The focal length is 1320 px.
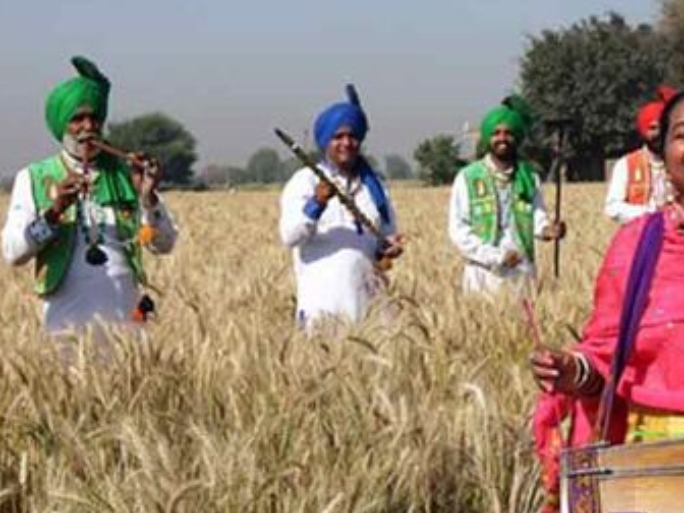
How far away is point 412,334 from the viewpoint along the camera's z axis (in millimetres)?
3847

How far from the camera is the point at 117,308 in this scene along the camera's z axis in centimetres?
475

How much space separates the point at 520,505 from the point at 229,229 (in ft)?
56.7

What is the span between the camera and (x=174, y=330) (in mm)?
4009

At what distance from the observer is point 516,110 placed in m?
6.96

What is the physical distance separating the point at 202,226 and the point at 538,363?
18220 mm

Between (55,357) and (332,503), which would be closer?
(332,503)

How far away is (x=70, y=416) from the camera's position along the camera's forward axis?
3.05m

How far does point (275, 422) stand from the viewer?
2.77m

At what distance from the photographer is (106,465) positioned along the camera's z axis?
2.75 meters

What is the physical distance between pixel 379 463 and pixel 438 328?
1.45 m

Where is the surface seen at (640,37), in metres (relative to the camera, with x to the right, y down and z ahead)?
(14.53, -10.65, 64.81)

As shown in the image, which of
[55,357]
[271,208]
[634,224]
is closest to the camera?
[634,224]

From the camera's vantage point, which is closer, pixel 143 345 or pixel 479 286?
pixel 143 345

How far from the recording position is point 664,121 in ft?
9.06

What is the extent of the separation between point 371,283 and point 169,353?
2.46 metres

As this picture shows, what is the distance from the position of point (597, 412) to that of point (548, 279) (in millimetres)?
3673

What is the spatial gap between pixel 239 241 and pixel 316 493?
570 inches

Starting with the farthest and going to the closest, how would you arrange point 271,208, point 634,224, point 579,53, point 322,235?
point 579,53
point 271,208
point 322,235
point 634,224

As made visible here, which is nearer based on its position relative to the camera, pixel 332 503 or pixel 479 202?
pixel 332 503

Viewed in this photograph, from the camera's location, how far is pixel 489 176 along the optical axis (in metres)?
6.84

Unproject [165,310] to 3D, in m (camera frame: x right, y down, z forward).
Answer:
(-0.68, 0.21, 5.08)

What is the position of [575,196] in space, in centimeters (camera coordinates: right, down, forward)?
(511, -132, 2908)
